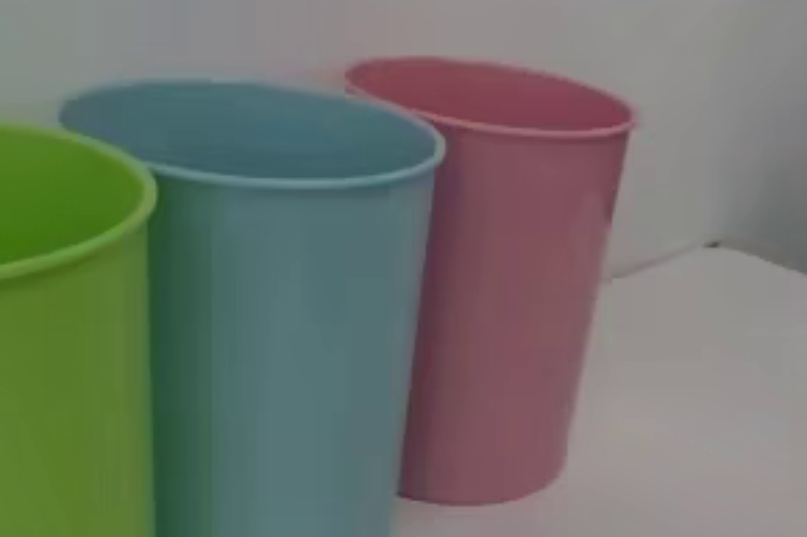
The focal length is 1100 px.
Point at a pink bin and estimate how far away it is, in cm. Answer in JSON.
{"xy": [524, 204], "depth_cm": 51.5}
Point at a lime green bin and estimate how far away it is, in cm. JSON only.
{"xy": [26, 513], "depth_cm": 31.2}
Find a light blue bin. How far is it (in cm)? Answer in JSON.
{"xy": [288, 274], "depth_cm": 39.7}
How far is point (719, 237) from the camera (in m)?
1.045
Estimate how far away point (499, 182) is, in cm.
50.6
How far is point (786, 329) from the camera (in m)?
0.901
